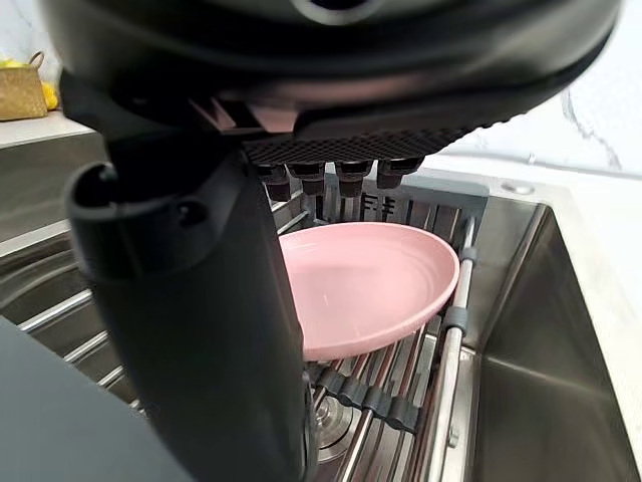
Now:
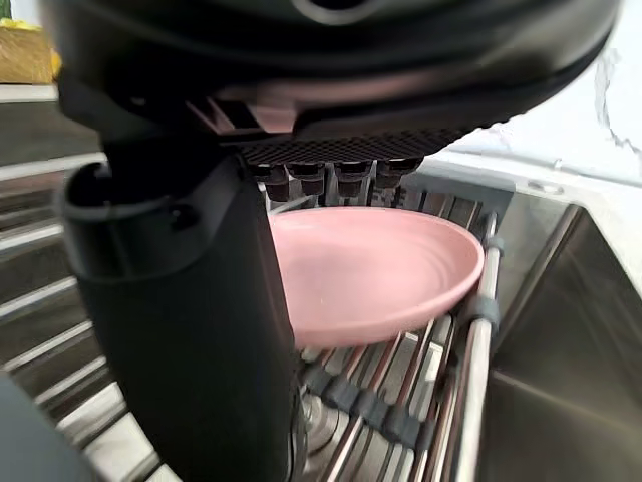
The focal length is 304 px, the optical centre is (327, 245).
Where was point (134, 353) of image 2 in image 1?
on the gripper
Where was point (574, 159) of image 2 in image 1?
[546, 153]
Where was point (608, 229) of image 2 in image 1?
[568, 228]
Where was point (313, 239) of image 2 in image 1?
[316, 255]
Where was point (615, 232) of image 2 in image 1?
[574, 230]
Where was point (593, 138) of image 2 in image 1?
[562, 133]
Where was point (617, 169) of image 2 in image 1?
[586, 160]
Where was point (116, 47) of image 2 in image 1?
on the gripper
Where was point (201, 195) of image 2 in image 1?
on the gripper
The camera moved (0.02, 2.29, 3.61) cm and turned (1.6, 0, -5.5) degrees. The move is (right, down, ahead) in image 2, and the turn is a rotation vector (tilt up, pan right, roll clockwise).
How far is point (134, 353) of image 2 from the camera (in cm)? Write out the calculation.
In image 1: it moves with the camera, so can't triangulate
Depth by eye ≈ 5.0 cm
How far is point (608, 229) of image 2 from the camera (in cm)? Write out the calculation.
In image 1: (568, 228)
Lens distortion: small
With the camera's turn undone = (568, 228) rotated by (-1.6, 0, 5.5) degrees = (568, 260)
Disparity in x = 568 - 608 = -40 px
Pixels from centre = 568 - 327 = 241 px
Depth = (focal length × move right - pixels from centre × move ahead) / disparity = (304 × 0.02 - 241 × 3.61) / (-40) = (6.08 - 870.01) / (-40) = -863.93 / (-40) = 21.6 cm
